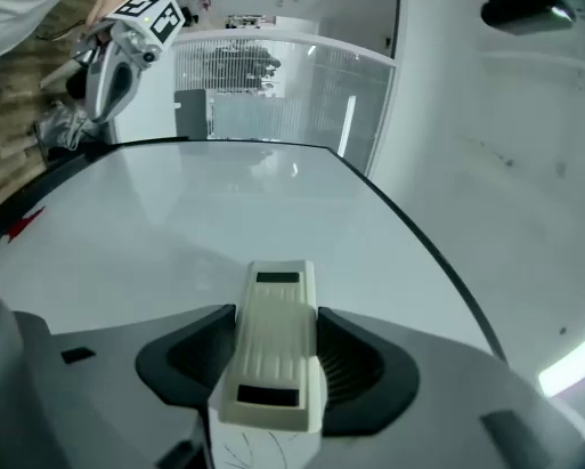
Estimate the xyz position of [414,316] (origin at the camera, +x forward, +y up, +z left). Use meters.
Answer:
(0.137, -0.077, -0.114)

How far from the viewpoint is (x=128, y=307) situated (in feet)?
0.350

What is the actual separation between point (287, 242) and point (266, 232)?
3.0cm

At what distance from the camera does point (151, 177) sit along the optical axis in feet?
0.953

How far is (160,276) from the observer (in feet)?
0.449

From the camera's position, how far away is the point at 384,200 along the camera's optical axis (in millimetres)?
320

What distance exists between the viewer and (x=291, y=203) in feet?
0.866

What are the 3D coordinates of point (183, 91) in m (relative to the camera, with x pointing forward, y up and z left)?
(0.830, 0.974, 0.735)

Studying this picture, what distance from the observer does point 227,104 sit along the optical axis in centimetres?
96.6

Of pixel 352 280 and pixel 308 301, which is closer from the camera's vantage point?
pixel 308 301

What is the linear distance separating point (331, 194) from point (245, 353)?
0.281 m

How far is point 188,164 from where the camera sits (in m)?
0.354

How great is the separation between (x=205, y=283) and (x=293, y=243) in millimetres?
102

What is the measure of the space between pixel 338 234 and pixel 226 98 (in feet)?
4.207

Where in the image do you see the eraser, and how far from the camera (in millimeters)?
(276, 357), 81 millimeters

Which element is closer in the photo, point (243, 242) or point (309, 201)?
point (243, 242)

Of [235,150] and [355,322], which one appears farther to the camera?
[235,150]

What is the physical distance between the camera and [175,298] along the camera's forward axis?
0.409 ft
